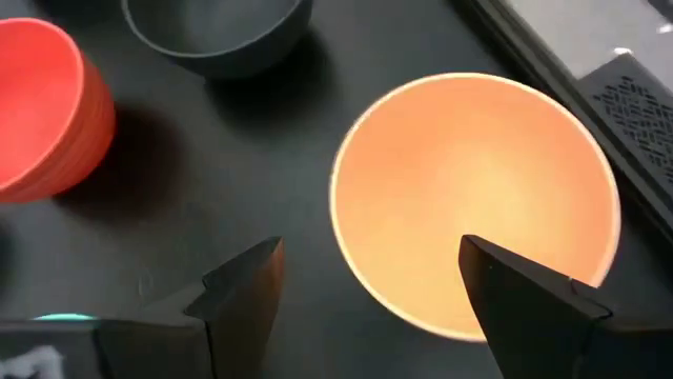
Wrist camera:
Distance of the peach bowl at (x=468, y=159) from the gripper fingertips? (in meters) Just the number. 0.166
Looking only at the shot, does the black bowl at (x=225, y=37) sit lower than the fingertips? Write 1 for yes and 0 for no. 0
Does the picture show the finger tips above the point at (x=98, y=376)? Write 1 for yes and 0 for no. 1
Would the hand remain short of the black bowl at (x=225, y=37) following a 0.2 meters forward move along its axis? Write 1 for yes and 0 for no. 1
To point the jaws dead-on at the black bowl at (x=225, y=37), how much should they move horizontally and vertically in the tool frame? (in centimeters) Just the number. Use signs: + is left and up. (+11.8, +8.0)
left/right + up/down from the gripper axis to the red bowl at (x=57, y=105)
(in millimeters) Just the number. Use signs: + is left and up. (+261, +22)
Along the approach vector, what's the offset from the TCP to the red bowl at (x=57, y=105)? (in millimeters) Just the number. 214
